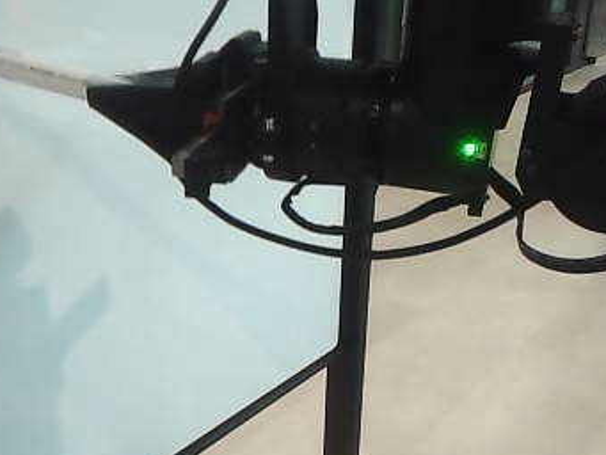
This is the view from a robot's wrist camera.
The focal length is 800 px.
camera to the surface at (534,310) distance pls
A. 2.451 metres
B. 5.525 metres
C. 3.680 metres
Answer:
A
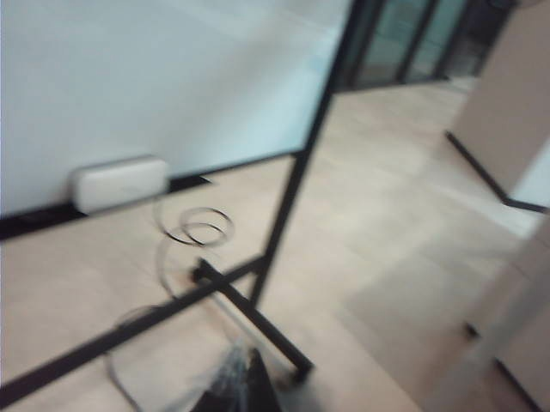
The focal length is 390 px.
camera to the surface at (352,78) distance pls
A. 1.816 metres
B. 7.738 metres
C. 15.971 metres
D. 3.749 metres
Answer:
D
